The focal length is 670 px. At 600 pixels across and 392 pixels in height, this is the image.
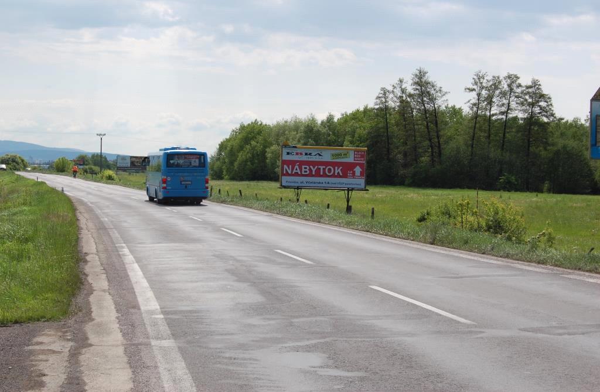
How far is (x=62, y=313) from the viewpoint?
8.40m

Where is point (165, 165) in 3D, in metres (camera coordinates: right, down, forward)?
(-7.45, -1.69, 37.16)

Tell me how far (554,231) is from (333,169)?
11829 mm

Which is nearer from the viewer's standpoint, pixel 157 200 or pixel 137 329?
pixel 137 329

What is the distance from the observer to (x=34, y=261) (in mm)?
12859

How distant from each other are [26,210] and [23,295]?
24.7 m

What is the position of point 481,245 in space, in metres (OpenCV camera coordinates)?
(4.65, 1.27, 17.14)

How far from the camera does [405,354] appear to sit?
6.72m

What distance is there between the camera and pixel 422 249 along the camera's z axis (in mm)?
17156

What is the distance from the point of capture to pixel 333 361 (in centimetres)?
646

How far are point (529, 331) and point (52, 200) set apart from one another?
3239cm

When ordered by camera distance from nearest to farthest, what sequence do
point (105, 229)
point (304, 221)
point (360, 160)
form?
point (105, 229)
point (304, 221)
point (360, 160)

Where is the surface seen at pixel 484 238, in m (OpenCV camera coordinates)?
(5.12, 1.18, 18.56)

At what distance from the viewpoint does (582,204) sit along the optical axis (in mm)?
52781

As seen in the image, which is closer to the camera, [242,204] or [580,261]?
[580,261]

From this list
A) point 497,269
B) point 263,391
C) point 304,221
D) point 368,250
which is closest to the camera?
point 263,391

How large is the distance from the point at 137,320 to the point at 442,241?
11949 mm

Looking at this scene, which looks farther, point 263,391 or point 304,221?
point 304,221

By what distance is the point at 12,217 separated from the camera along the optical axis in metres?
30.0

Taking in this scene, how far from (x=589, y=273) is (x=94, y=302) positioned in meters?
9.22

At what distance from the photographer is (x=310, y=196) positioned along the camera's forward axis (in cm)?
6122

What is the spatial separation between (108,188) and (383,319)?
6314 centimetres

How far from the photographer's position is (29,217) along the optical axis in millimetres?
26500
